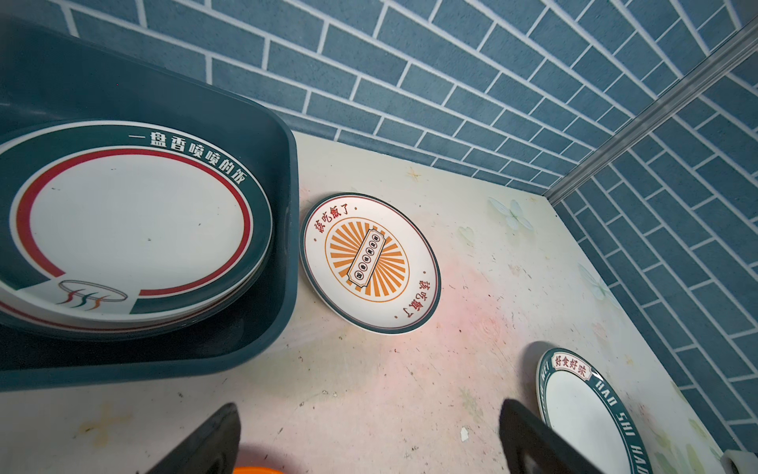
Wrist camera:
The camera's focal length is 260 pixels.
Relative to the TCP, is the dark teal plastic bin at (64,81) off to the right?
no
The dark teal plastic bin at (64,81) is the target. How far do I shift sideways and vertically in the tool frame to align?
It's 10 inches to the left and 4 inches up in the gripper's frame.
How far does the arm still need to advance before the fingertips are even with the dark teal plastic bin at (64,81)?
8 inches or so.
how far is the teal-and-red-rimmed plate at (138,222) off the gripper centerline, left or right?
About 7 inches to the left.
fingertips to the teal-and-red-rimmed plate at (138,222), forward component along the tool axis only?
6 inches along the approach axis.
